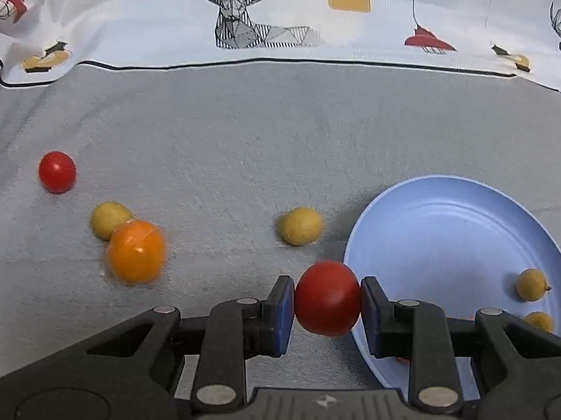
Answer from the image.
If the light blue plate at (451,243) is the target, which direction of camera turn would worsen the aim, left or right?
left

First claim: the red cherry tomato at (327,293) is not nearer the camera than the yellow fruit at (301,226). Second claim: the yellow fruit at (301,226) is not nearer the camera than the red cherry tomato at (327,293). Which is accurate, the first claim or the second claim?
the second claim

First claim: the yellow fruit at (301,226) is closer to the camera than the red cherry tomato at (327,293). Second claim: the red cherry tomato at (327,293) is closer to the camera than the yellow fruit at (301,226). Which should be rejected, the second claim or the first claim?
the first claim

